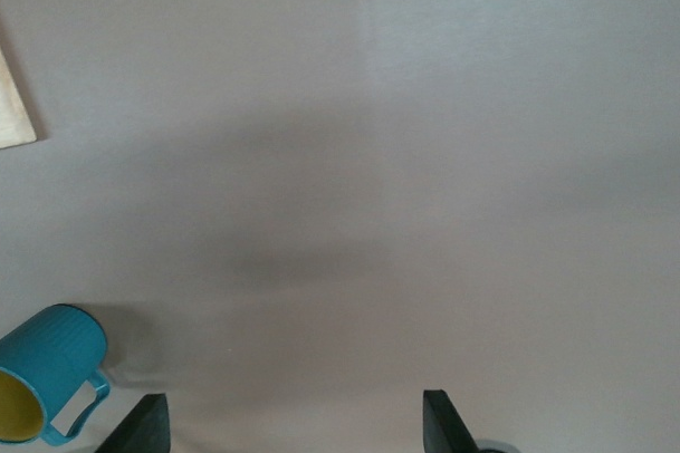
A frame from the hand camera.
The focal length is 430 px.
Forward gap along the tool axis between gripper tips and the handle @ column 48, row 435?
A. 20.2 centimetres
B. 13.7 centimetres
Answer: A
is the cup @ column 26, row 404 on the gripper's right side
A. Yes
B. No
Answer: B
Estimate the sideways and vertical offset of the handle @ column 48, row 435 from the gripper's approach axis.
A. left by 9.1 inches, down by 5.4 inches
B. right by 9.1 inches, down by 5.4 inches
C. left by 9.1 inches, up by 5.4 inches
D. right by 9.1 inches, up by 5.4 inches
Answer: A
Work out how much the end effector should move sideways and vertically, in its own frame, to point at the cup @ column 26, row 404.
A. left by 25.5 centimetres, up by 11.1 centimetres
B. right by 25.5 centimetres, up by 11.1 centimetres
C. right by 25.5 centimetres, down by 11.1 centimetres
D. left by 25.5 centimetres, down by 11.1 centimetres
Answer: D
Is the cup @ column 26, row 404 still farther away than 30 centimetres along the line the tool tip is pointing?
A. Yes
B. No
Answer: B
